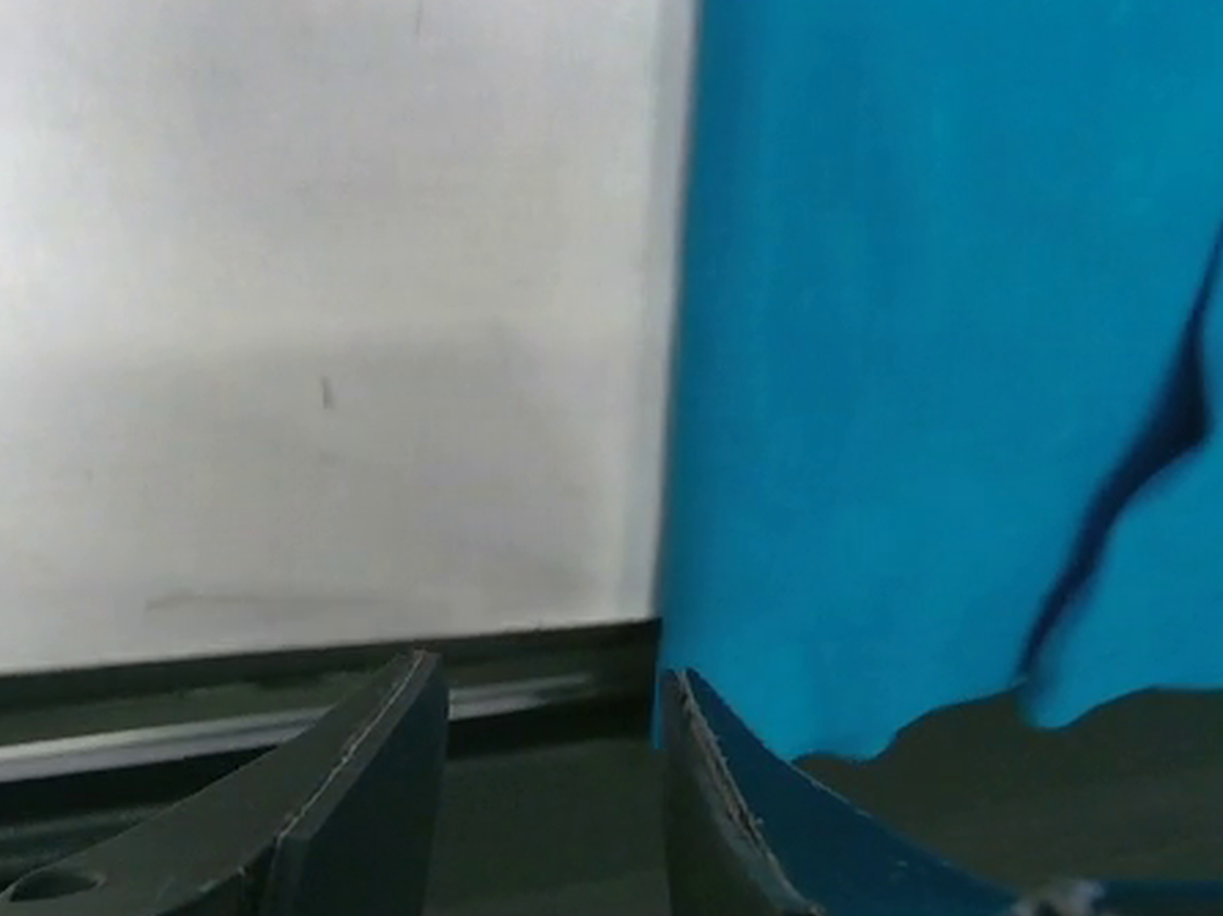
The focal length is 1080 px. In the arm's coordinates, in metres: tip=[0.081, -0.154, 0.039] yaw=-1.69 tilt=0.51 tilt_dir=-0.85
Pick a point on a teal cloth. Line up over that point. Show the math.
Teal cloth: at (1073, 366)
Spot straight below the gripper: (495, 592)
Offset right in the picture ≈ 0.102 m
Offset up in the picture ≈ 0.027 m
Picture right, in the arm's axes = (cos(yaw), sin(yaw)) = (cos(-1.69), sin(-1.69)) = (-0.119, -0.993)
Picture up, in the arm's axes = (-sin(yaw), cos(yaw)) = (0.993, -0.119)
Move = offset right · picture right + offset up · picture up = 0.102 · (-0.119, -0.993) + 0.027 · (0.993, -0.119) = (0.015, -0.104) m
Goal = tip + move = (0.081, -0.154) + (0.015, -0.104) = (0.096, -0.258) m
Length of the move = √(0.015² + (-0.104)²) = 0.105 m
Lined up already (within 0.02 m)? 0.105 ≥ 0.02, so no
